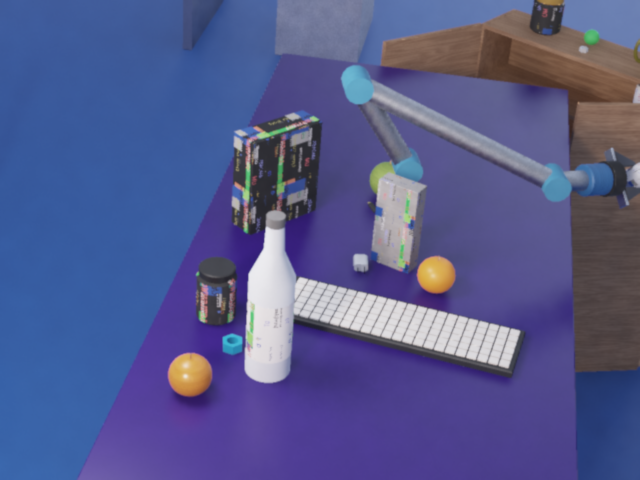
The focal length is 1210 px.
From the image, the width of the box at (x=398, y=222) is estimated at 0.3 feet.
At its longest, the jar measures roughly 0.4 feet.
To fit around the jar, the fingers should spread 0.2 feet.
